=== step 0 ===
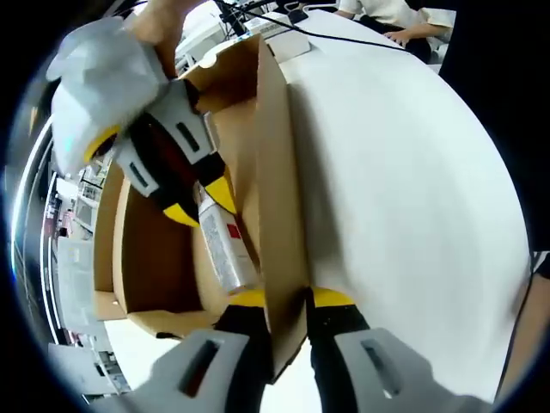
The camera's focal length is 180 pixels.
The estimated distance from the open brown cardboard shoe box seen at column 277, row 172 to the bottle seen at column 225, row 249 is 8.7 centimetres.
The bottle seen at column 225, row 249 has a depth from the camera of 15.2 centimetres.
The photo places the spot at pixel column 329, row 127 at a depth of 17.7 centimetres.
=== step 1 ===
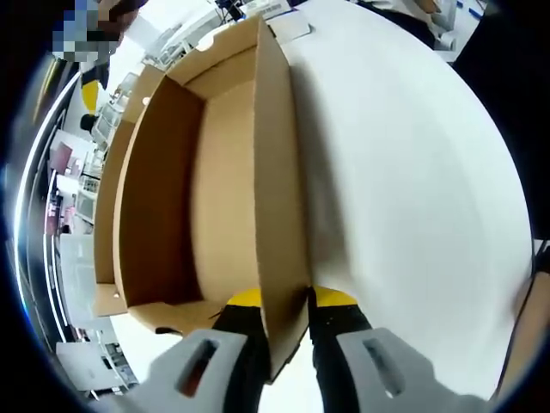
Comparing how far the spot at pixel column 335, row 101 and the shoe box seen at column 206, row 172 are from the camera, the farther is the shoe box seen at column 206, row 172.
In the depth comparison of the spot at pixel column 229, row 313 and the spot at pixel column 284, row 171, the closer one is the spot at pixel column 229, row 313.
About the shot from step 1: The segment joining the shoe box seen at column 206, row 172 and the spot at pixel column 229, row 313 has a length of 17.7 centimetres.
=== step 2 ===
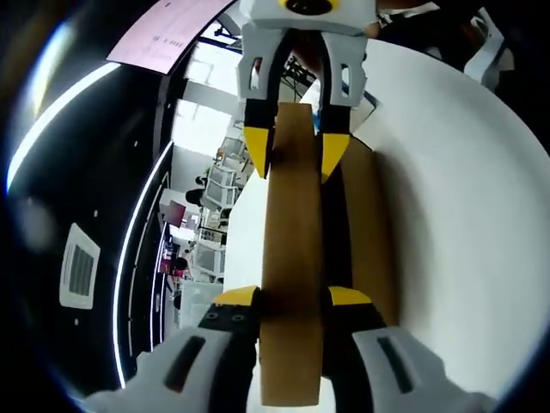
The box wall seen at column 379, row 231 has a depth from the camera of 19.1 centimetres.
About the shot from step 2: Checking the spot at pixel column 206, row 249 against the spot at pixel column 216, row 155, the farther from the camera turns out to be the spot at pixel column 216, row 155.
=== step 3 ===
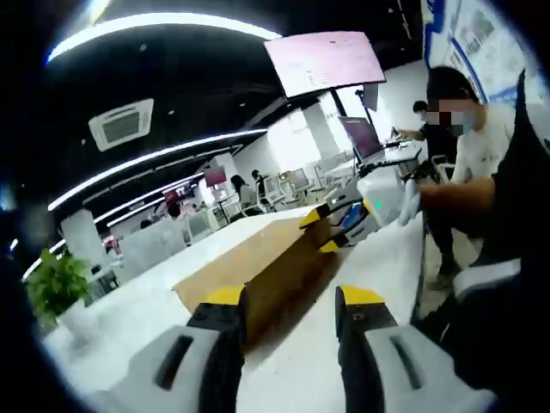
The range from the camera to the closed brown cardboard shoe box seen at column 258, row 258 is 28.4 centimetres.
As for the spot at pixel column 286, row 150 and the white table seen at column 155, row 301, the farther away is the spot at pixel column 286, row 150.
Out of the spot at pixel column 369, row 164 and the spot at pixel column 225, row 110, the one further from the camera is the spot at pixel column 225, row 110.
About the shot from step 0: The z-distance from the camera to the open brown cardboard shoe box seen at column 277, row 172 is 11.0 centimetres.
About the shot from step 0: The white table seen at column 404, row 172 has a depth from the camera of 14.0 centimetres.
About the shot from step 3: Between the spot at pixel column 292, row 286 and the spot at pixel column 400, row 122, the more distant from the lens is the spot at pixel column 400, row 122.
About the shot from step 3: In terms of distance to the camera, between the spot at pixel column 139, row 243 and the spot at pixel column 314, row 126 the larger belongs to the spot at pixel column 314, row 126.
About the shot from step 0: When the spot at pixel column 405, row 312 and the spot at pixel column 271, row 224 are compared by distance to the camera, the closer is the spot at pixel column 271, row 224.
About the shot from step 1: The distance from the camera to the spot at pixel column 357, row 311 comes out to 7.4 centimetres.
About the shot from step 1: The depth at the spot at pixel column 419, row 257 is 11.5 centimetres.
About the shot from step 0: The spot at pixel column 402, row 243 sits 12.7 centimetres from the camera.
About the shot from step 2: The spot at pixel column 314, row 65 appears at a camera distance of 12.5 centimetres.
